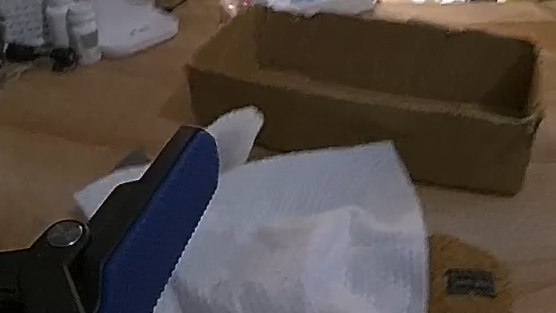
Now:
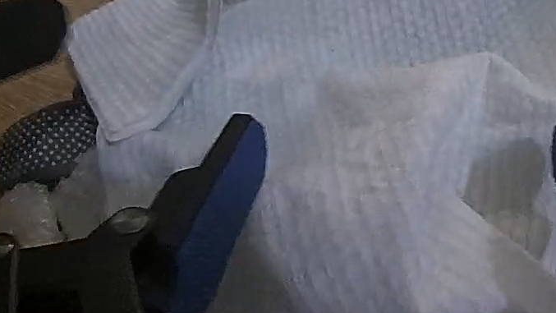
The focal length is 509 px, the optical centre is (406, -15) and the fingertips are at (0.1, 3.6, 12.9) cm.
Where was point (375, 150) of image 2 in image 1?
[289, 259]
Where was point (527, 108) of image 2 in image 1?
[375, 236]
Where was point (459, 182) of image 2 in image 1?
[336, 274]
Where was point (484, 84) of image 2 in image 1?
[349, 223]
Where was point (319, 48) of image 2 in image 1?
[252, 209]
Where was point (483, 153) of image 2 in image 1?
[349, 259]
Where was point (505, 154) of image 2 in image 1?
[362, 260]
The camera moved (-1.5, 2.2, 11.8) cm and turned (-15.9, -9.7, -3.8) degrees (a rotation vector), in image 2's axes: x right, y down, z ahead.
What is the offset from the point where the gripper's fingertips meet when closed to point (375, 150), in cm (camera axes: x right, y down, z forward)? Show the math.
Same point in image 1: (289, 259)
Lens distortion: too large to triangulate
Estimated depth ≈ 12.1 cm
Right of the camera ≈ -0.8 cm
Down from the camera ≈ 4.1 cm
From the fingertips = (right, down, depth) − fingertips = (-0.8, 4.1, 12.1) − (0.1, 3.6, 12.9) = (-0.9, 0.5, -0.8) cm
Between the fingers? yes
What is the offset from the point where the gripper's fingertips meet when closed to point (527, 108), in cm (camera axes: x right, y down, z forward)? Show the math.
Same point in image 1: (375, 236)
Lens distortion: too large to triangulate
Estimated depth ≈ 13.8 cm
Right of the camera ≈ 3.4 cm
Down from the camera ≈ 3.5 cm
From the fingertips = (right, down, depth) − fingertips = (3.4, 3.5, 13.8) − (0.1, 3.6, 12.9) = (3.3, -0.1, 0.9) cm
Between the fingers? maybe
